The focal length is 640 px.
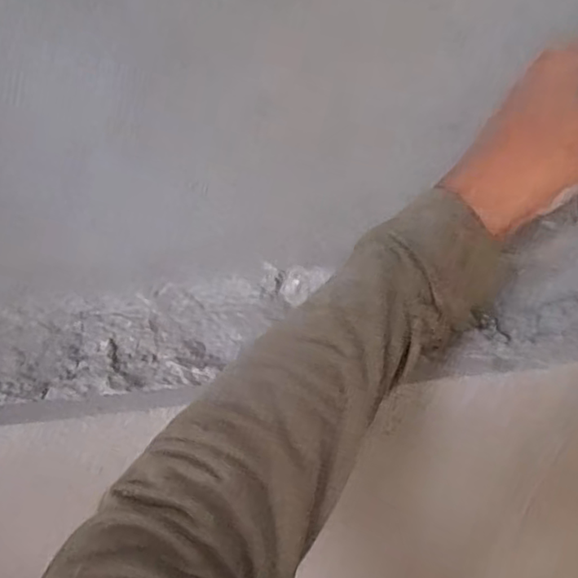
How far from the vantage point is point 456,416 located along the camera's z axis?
49.2 cm

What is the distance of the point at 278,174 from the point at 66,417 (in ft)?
0.705

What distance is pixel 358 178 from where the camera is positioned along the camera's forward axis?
445 millimetres

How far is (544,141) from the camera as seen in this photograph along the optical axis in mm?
348

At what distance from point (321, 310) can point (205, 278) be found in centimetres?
16.7

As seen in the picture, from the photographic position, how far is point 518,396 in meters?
0.496

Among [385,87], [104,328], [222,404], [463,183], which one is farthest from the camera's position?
[104,328]

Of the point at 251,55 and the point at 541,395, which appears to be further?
the point at 541,395

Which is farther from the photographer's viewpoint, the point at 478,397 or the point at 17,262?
the point at 478,397

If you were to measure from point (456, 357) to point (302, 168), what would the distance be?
0.589 ft

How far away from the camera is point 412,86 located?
41.9 centimetres

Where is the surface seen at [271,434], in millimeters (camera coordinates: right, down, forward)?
(-9, 68, 299)

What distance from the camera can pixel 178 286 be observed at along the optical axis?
48.0 centimetres

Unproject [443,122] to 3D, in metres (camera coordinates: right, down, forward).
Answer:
(0.095, -0.105, 0.437)

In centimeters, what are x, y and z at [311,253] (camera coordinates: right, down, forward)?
(1.5, -2.5, 47.8)

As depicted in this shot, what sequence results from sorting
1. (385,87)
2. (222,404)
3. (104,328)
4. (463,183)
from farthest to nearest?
(104,328) > (385,87) > (463,183) > (222,404)

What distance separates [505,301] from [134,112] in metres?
0.329

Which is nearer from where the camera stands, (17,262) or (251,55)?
(251,55)

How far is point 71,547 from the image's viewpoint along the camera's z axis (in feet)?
0.877

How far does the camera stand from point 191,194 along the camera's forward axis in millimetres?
429

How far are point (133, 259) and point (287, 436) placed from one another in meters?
0.210

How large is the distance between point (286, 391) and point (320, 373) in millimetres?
19

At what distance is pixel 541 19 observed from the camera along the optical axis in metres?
0.419
